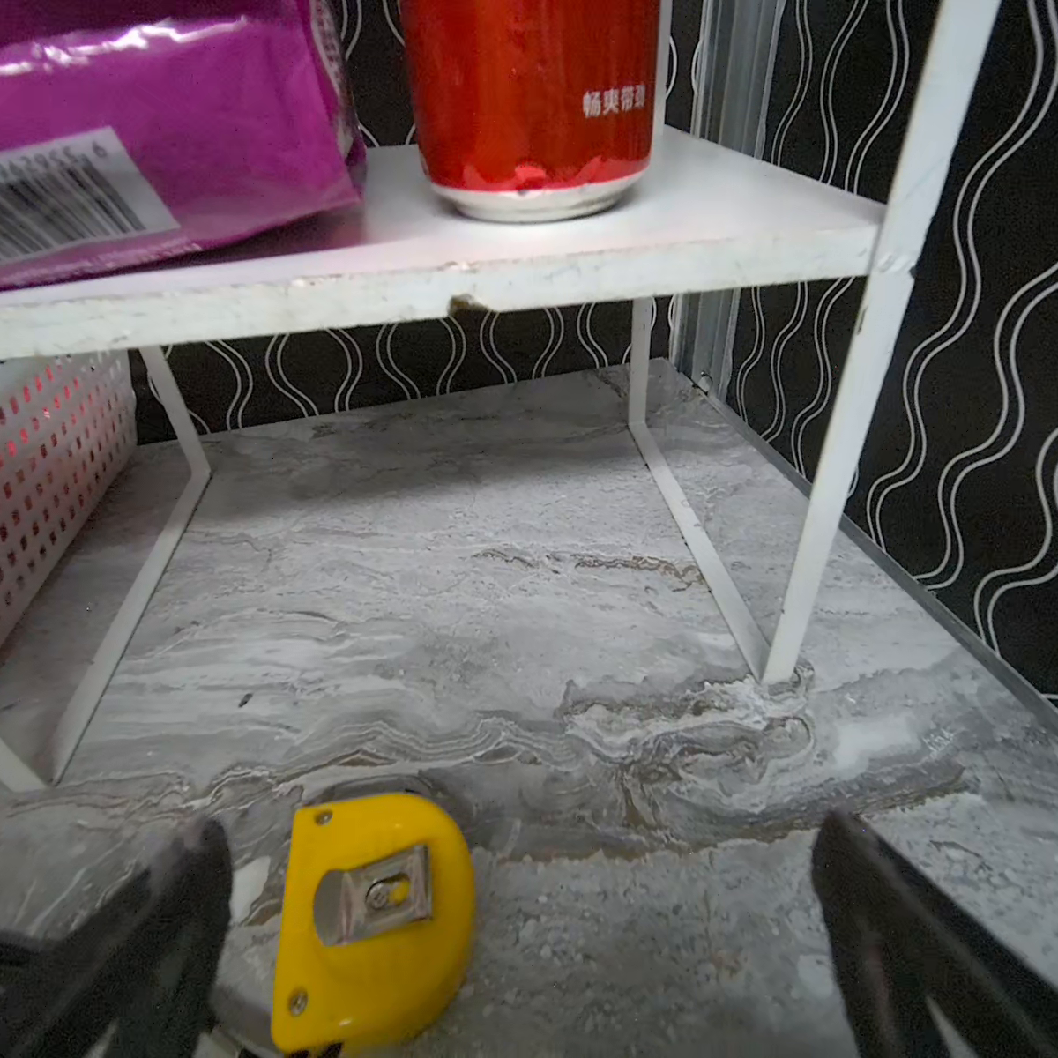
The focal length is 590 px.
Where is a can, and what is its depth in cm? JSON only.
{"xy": [531, 75], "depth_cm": 13.9}
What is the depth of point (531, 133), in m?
0.146
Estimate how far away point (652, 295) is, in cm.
14.6
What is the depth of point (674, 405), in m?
0.422
